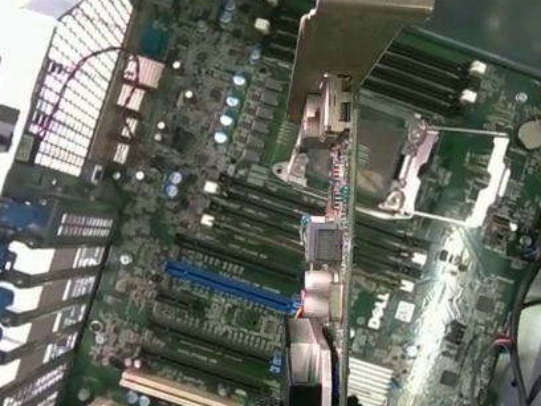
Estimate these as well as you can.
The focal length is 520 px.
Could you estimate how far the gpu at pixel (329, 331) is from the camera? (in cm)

It's about 14.0 cm away.

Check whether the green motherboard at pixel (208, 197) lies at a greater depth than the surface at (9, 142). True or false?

True

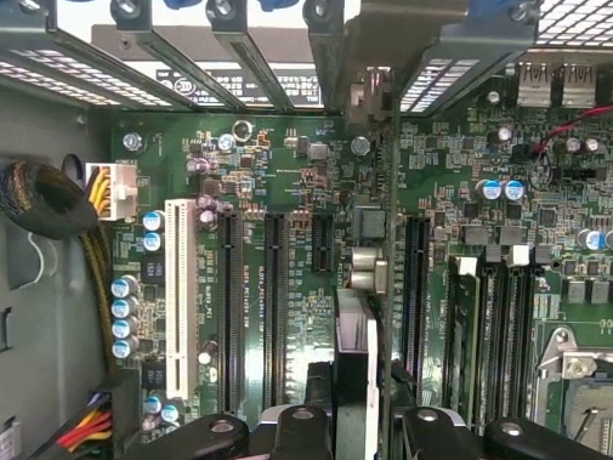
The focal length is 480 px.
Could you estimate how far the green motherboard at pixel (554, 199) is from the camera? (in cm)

It's about 20.2 cm away.

